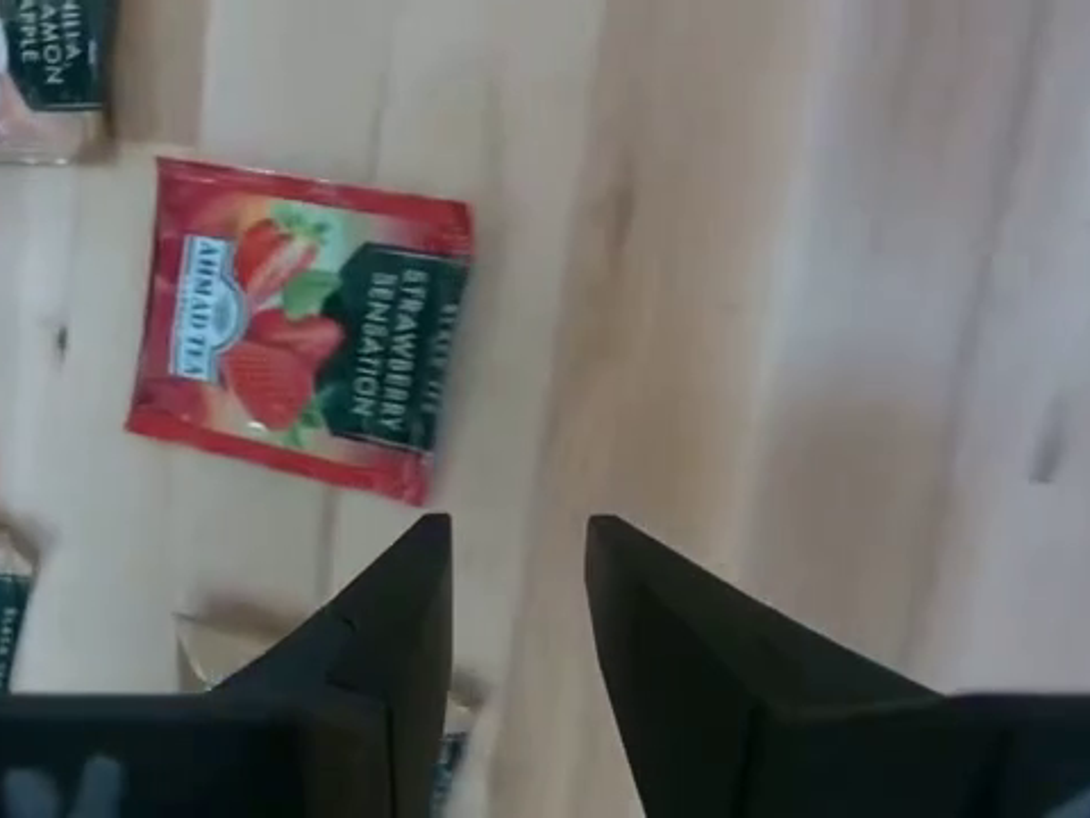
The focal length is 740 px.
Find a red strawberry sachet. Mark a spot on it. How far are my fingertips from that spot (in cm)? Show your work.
Where the fingertips would meet: at (523, 540), depth ≈ 10.9 cm
Red strawberry sachet: at (307, 271), depth ≈ 16.2 cm
Ahead = object depth − fingertip depth = 16.2 − 10.9 = 5.3 cm
Right of the fingertips ≈ -4.2 cm
Down from the fingertips ≈ -5.0 cm
Total distance = √(ahead² + right² + down²) = √(5.3² + (-4.2)² + (-5.0)²) = 8.4 cm
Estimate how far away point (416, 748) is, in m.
0.070
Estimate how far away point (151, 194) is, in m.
0.172
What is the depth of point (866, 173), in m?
0.138
